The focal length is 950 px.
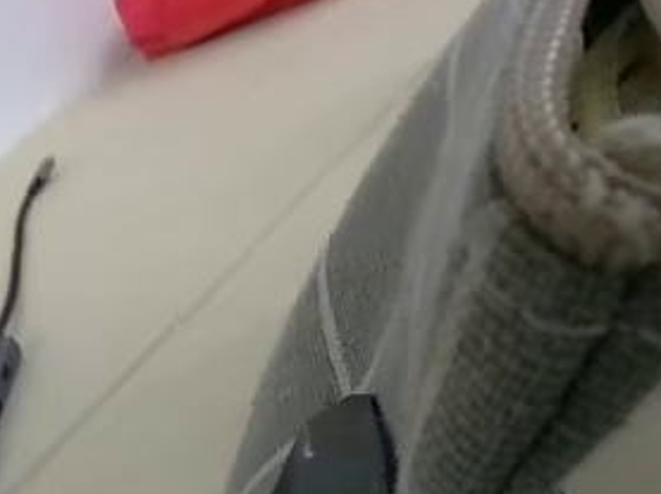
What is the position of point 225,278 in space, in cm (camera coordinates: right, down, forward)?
(-3.8, 1.2, 33.9)

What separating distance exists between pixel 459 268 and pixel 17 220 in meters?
0.49

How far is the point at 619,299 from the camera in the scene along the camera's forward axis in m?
0.06

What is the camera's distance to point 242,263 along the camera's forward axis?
0.34 m

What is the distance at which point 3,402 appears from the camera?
32.6cm

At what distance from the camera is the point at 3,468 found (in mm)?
292

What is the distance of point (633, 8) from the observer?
71 millimetres

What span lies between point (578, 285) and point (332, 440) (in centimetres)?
2.7

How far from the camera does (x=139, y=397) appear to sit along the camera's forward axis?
0.29 meters

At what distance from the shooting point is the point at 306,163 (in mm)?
400

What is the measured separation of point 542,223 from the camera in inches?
2.23

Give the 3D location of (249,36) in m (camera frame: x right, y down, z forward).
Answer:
(-0.054, -0.138, 0.649)

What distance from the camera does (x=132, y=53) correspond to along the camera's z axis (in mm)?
736

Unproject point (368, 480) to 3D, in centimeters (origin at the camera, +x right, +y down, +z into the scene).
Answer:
(0.3, 1.7, 6.8)
